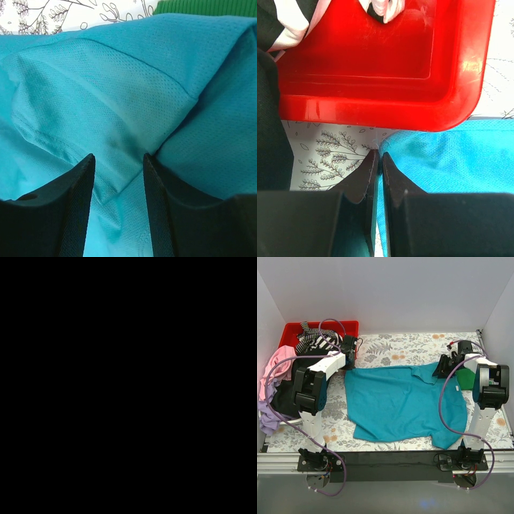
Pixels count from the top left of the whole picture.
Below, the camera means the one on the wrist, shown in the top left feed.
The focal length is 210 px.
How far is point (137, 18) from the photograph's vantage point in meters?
0.11

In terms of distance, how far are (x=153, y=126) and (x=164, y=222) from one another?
0.06 metres

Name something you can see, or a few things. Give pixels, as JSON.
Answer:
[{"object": "green t-shirt", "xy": [217, 7]}]

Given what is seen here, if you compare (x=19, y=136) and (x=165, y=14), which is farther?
(x=19, y=136)

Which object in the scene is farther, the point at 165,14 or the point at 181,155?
the point at 181,155

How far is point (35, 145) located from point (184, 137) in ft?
0.55

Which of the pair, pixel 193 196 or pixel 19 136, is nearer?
pixel 193 196

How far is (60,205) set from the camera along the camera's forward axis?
64 millimetres

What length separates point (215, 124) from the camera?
0.360 feet

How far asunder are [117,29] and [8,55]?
0.383 feet

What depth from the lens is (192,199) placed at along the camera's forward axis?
0.07m

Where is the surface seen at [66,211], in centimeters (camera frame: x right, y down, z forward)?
(-2.1, 2.8, 7.0)

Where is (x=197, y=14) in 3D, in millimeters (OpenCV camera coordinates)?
(32, -53, 98)

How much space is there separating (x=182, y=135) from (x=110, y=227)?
11.8cm

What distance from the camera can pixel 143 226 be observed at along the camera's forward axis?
162 millimetres

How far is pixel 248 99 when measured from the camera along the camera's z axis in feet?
0.32

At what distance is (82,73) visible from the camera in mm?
142

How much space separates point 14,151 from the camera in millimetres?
239
